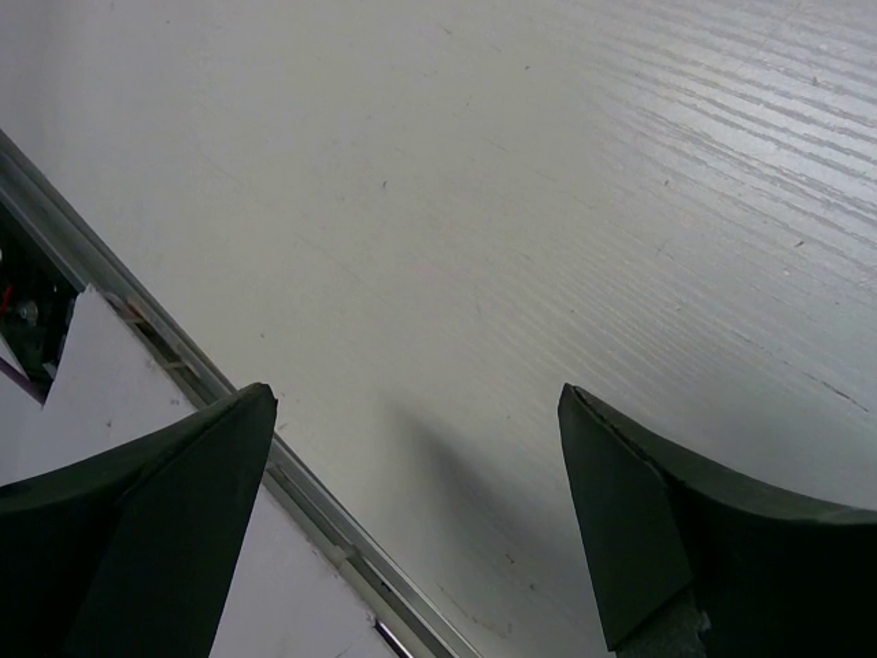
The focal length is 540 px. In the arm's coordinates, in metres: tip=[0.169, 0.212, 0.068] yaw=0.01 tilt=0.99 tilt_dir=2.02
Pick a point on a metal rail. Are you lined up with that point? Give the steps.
Metal rail: at (34, 204)
Where the gripper would land if lowered straight down: (506, 380)
Gap right in the image ≈ -0.398 m
Gap up in the image ≈ 0.109 m
Image right, in the arm's axes = (cos(yaw), sin(yaw)) = (cos(0.01), sin(0.01)) = (1.000, 0.010)
Image up, in the arm's axes = (-sin(yaw), cos(yaw)) = (-0.010, 1.000)
Move = gap right × image right + gap up × image up = -0.398 × (1.000, 0.010) + 0.109 × (-0.010, 1.000) = (-0.399, 0.105) m
New position = tip + move = (0.169, 0.212) + (-0.399, 0.105) = (-0.230, 0.317) m
Length of the move = √((-0.399)² + 0.105²) = 0.413 m
Lined up (within 0.02 m)? 0.413 ≥ 0.02, so no
